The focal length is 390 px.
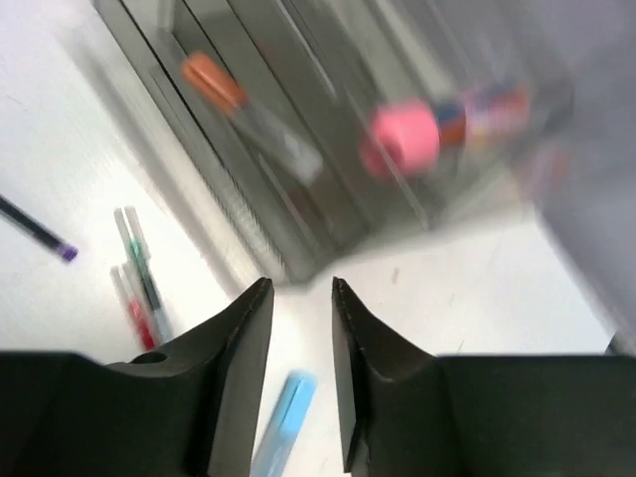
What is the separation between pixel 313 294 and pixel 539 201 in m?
0.335

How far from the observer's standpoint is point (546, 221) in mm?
498

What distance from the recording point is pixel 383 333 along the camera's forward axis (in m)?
0.094

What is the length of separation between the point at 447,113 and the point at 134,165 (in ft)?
0.778

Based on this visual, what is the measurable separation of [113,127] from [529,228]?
0.462m

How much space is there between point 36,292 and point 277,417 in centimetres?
20.0

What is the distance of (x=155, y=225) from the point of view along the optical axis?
1.015 ft

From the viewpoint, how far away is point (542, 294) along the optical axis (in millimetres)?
469

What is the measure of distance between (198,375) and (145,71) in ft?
0.787

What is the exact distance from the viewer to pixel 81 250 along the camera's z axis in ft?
0.938

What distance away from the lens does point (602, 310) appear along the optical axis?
1.669ft

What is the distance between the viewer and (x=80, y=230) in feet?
0.945

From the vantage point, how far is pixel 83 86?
308 millimetres

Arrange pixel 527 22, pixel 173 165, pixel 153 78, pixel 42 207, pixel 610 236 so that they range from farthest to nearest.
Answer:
pixel 610 236 > pixel 527 22 > pixel 173 165 > pixel 42 207 > pixel 153 78

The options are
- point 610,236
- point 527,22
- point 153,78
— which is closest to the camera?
point 153,78

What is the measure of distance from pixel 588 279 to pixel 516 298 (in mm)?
139

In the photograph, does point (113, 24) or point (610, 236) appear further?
point (610, 236)

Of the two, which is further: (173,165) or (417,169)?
(173,165)

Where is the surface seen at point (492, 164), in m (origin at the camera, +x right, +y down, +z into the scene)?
(0.115, -0.048, 0.258)

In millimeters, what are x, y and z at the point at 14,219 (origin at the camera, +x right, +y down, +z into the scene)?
(-210, -13, 270)

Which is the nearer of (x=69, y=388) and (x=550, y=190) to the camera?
(x=69, y=388)

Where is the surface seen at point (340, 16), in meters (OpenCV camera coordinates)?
(0.021, -0.207, 0.366)

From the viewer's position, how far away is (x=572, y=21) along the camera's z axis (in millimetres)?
360
